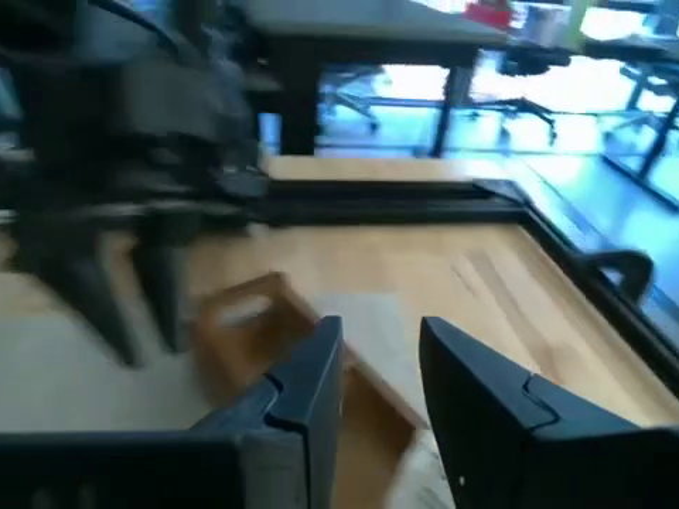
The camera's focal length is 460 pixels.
Say the depth of point [96, 286].

0.217 m.

What depth does the camera see point [111, 129] at?

0.208 m.

Let me know the depth of point [361, 323].

0.383 m.

In this picture, how far from the camera is point [413, 405]?

0.320 m.

